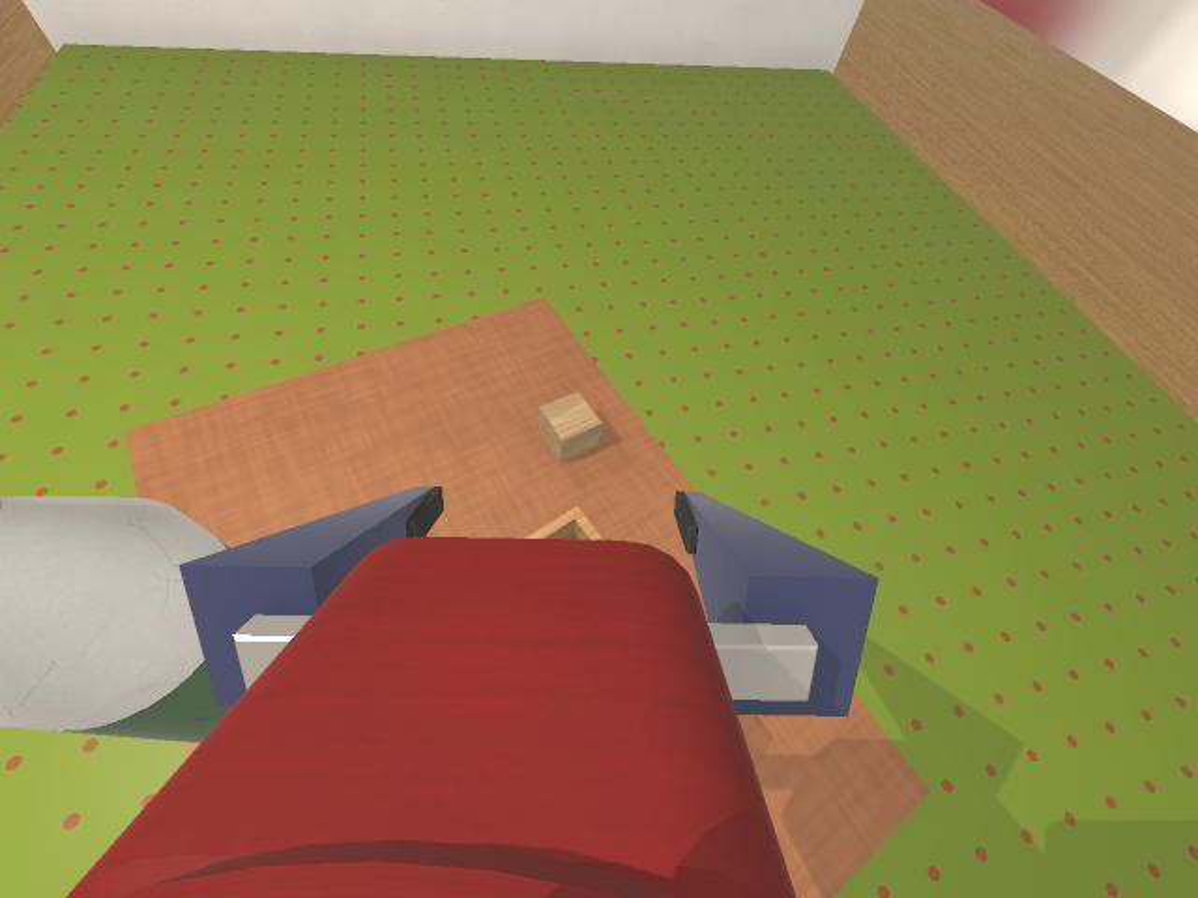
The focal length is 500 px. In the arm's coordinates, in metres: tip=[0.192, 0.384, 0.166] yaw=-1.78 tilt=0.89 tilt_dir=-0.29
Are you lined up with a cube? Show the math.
Cube: at (569, 425)
Going straight down, the gripper lands at: (545, 634)
Gap right in the image ≈ 0.006 m
Gap up in the image ≈ 0.126 m
Image right, in the arm's axes = (cos(yaw), sin(yaw)) = (cos(-1.78), sin(-1.78)) = (-0.208, -0.978)
Image up, in the arm's axes = (-sin(yaw), cos(yaw)) = (0.978, -0.208)
Move = gap right · image right + gap up · image up = 0.006 · (-0.208, -0.978) + 0.126 · (0.978, -0.208) = (0.122, -0.032) m
New position = tip + move = (0.192, 0.384) + (0.122, -0.032) = (0.314, 0.352) m
Length of the move = √(0.122² + (-0.032)²) = 0.126 m
Lined up (within 0.02 m)? 0.126 ≥ 0.02, so no
